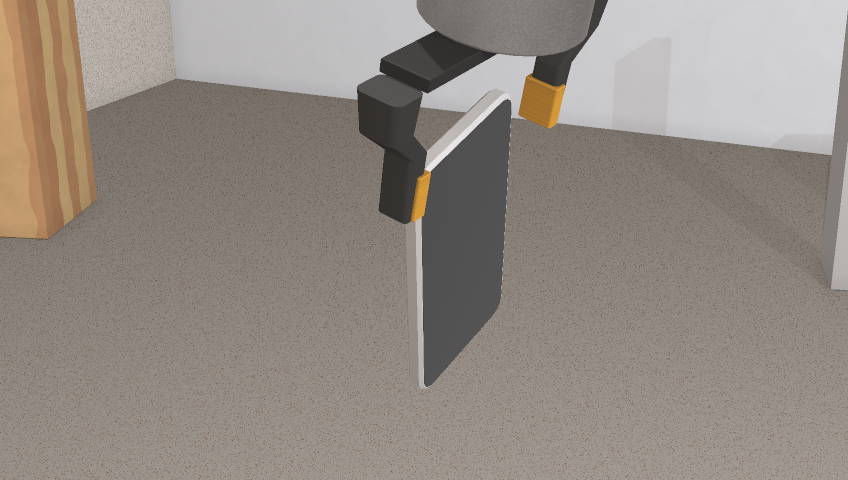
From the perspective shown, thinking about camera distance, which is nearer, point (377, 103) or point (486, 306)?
point (377, 103)

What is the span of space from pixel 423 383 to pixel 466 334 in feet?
0.11

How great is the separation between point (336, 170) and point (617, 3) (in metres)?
0.88

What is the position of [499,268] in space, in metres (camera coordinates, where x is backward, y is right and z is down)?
(-0.586, 0.036, 0.013)

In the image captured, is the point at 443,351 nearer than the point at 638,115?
Yes

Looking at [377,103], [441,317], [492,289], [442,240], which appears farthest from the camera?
[492,289]

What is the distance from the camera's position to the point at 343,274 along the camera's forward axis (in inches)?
97.60

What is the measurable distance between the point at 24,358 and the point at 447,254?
1.78 m

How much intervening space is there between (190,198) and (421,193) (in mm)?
2516

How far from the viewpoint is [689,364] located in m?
2.09

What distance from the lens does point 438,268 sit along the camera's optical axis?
0.53m

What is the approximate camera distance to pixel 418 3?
1.546 ft

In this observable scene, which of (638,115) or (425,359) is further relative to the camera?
(638,115)

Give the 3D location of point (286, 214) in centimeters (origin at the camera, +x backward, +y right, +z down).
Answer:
(-281.1, -31.2, -5.8)

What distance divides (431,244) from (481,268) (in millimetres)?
64

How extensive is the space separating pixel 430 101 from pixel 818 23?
112.2 centimetres

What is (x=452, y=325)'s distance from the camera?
0.57 metres

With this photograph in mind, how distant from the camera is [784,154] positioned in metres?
3.18

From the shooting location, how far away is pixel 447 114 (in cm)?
358.1

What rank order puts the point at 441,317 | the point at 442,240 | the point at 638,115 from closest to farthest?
the point at 442,240, the point at 441,317, the point at 638,115

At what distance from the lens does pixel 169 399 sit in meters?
2.00

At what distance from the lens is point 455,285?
549 mm

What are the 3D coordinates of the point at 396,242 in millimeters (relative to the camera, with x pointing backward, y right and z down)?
(-2639, -59, 5)
